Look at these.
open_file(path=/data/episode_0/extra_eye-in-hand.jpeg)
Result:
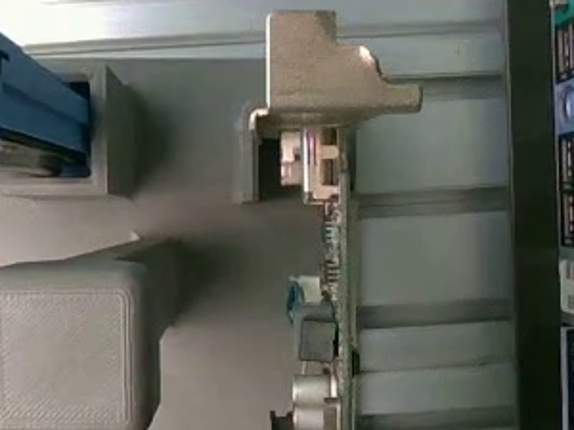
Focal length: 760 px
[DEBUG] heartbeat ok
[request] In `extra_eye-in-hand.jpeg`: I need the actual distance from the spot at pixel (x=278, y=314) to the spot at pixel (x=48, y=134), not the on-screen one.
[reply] A string stretched from the spot at pixel (x=278, y=314) to the spot at pixel (x=48, y=134) would measure 11.2 centimetres.
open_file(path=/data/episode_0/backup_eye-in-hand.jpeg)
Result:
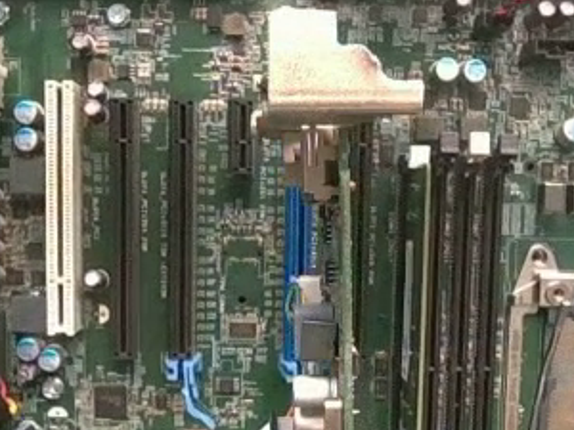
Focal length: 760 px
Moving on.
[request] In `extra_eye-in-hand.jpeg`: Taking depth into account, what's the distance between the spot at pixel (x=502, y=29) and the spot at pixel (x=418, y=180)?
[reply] A straight line from the spot at pixel (x=502, y=29) to the spot at pixel (x=418, y=180) would be 5.7 centimetres long.
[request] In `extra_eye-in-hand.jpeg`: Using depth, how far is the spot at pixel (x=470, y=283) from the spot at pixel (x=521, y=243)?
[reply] Measured point to point, the spot at pixel (x=470, y=283) and the spot at pixel (x=521, y=243) are 2.5 centimetres apart.
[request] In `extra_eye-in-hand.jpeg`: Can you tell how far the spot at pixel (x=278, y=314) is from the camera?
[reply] The spot at pixel (x=278, y=314) appears at a camera distance of 26.3 centimetres.
